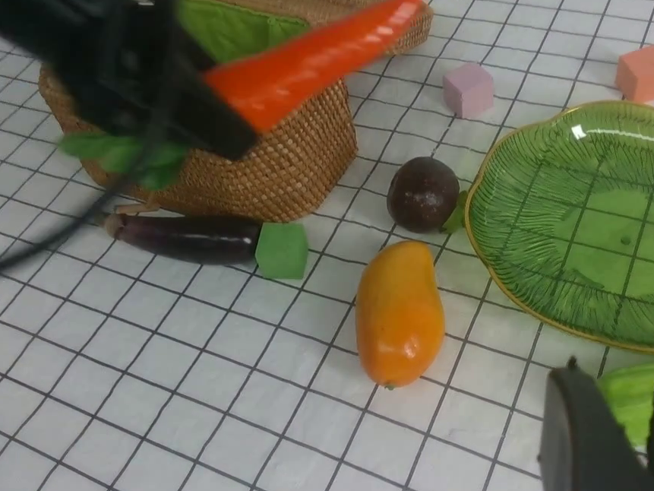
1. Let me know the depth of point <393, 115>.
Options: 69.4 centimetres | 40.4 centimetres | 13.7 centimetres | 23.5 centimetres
69.4 centimetres
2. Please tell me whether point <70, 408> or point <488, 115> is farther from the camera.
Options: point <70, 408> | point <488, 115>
point <488, 115>
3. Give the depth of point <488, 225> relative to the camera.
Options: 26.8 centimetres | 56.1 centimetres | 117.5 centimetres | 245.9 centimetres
56.1 centimetres
